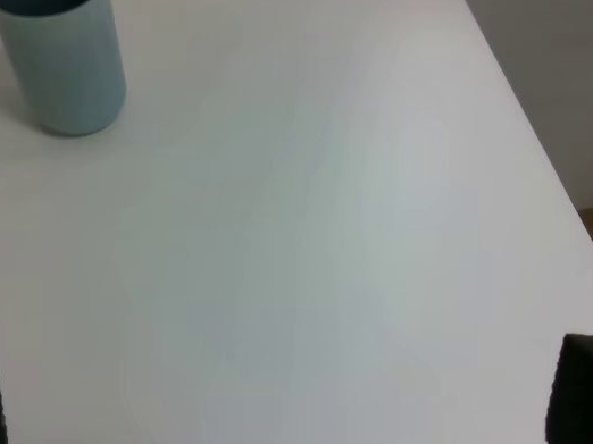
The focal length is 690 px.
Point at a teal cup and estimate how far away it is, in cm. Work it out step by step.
Position in the image: (57, 45)
Edge pixels: (7, 54), (116, 32)
Apparent span = √((116 - 7)² + (54 - 32)²) = 111 px
Real span ≈ 6.6 cm
Depth = focal length × real span / apparent span = 690 × 6.6 / 111 = 41.0 cm
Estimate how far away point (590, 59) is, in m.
0.96
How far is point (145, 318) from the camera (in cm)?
38.9
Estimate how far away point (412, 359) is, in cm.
38.2
